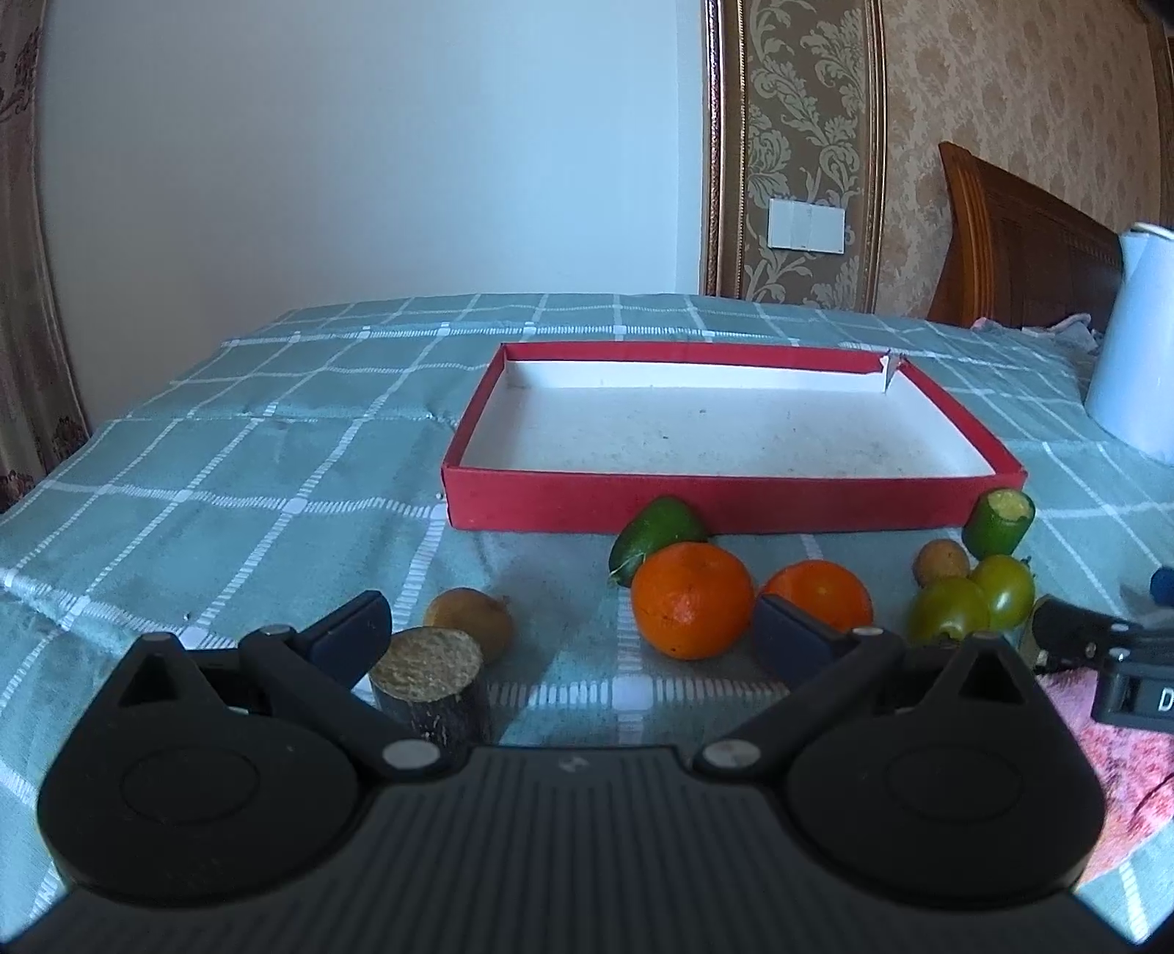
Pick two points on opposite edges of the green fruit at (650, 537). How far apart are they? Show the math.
Physical span ≈ 4.0 cm
Endpoints: (608, 562), (694, 512)
Apparent span = sqrt((694 - 608)^2 + (562 - 512)^2) = 99 px
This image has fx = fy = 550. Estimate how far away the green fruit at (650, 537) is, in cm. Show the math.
Depth = focal length * physical span / apparent span = 550 * 4.0 / 99 = 22.2 cm
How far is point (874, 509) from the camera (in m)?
0.236
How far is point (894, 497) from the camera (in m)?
0.232
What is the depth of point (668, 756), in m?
0.060
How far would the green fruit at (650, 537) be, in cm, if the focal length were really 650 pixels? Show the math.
Depth = focal length * physical span / apparent span = 650 * 4.0 / 99 = 26.3 cm
